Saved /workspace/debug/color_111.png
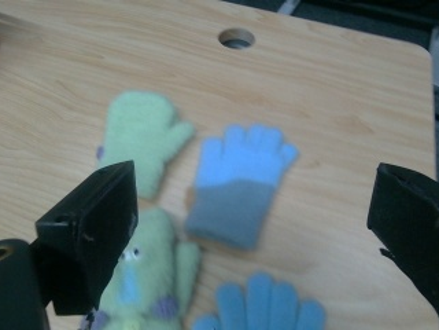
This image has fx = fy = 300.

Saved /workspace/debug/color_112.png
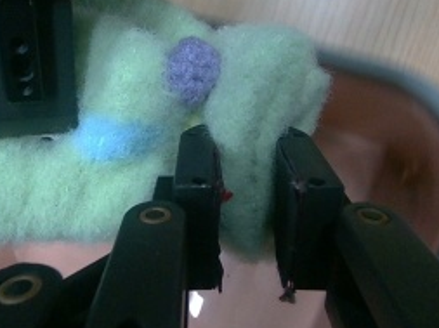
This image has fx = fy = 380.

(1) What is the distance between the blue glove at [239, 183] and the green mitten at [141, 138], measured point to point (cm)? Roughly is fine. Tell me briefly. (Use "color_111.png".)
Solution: Around 10 cm, point to point.
